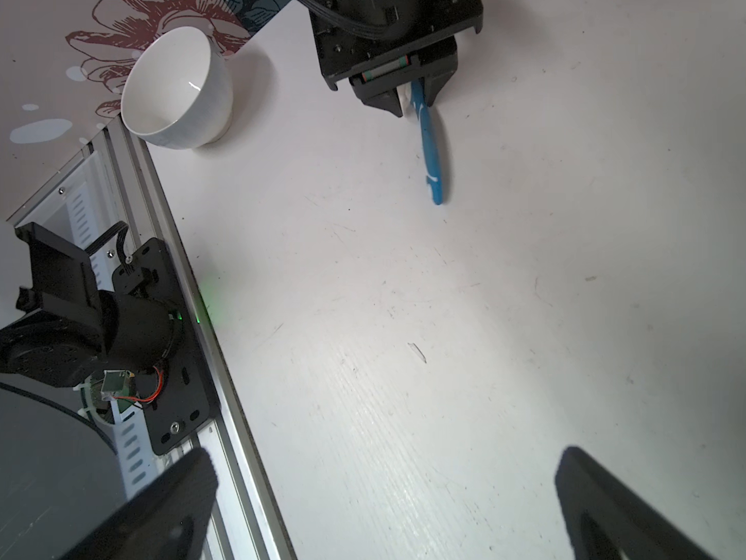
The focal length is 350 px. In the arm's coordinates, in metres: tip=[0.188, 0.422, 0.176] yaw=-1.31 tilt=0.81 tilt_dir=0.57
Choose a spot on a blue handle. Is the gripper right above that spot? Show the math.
Blue handle: pixel (432, 158)
Going straight down, the gripper lands at: (455, 414)
Offset right in the picture ≈ -0.008 m
Offset up in the picture ≈ 0.186 m
Picture right, in the arm's axes = (cos(yaw), sin(yaw)) = (cos(-1.31), sin(-1.31)) = (0.258, -0.966)
Picture up, in the arm's axes = (-sin(yaw), cos(yaw)) = (0.966, 0.258)
Move = offset right × picture right + offset up × picture up = -0.008 × (0.258, -0.966) + 0.186 × (0.966, 0.258) = (0.178, 0.056) m
New position = tip + move = (0.188, 0.422) + (0.178, 0.056) = (0.366, 0.478) m
Length of the move = √(0.178² + 0.056²) = 0.187 m
Lined up (within 0.02 m)? 0.187 ≥ 0.02, so no
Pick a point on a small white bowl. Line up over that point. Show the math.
Small white bowl: pixel (178, 96)
Going straight down, the gripper lands at: (455, 414)
Offset right in the picture ≈ -0.288 m
Offset up in the picture ≈ 0.301 m
Picture right, in the arm's axes = (cos(yaw), sin(yaw)) = (cos(-1.31), sin(-1.31)) = (0.258, -0.966)
Picture up, in the arm's axes = (-sin(yaw), cos(yaw)) = (0.966, 0.258)
Move = offset right × picture right + offset up × picture up = -0.288 × (0.258, -0.966) + 0.301 × (0.966, 0.258) = (0.216, 0.356) m
New position = tip + move = (0.188, 0.422) + (0.216, 0.356) = (0.404, 0.778) m
Length of the move = √(0.216² + 0.356²) = 0.416 m
Lined up already (within 0.02 m)? 0.416 ≥ 0.02, so no
